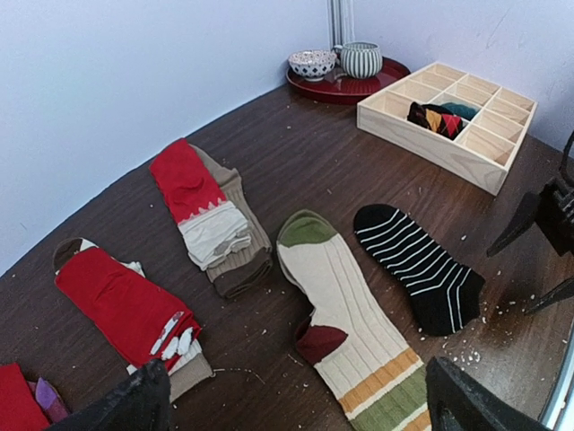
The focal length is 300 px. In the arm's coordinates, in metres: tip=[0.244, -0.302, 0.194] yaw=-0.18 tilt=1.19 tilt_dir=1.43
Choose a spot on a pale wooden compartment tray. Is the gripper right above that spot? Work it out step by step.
Pale wooden compartment tray: at (430, 144)
Going straight down, the gripper lands at: (320, 424)
Offset right in the image ≈ 0.188 m
Offset up in the image ≈ 0.353 m
Image right, in the arm's axes = (cos(yaw), sin(yaw)) = (cos(-0.18), sin(-0.18)) = (0.984, -0.179)
Image up, in the arm's axes = (-sin(yaw), cos(yaw)) = (0.179, 0.984)
Move = offset right · image right + offset up · image up = 0.188 · (0.984, -0.179) + 0.353 · (0.179, 0.984) = (0.248, 0.314) m
Target = tip + move = (0.244, -0.302) + (0.248, 0.314) = (0.492, 0.012) m
Length of the move = √(0.248² + 0.314²) = 0.400 m
Lined up (within 0.02 m)? 0.400 ≥ 0.02, so no
